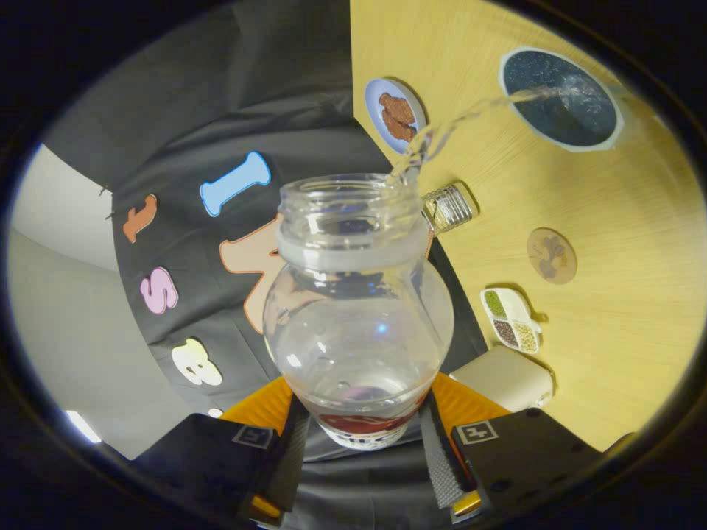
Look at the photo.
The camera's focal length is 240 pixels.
- the spot at (315, 218) distance to camera (mm): 64
- camera range to the spot at (514, 349) (mm): 383
- the spot at (173, 224) range from camera (mm): 744
- closest to lens, the spot at (491, 156) or the spot at (244, 205): spot at (491, 156)
- farther from lens, the spot at (484, 294) or the spot at (233, 206): spot at (233, 206)
- the spot at (484, 294) → the spot at (491, 156) length (mm): 302
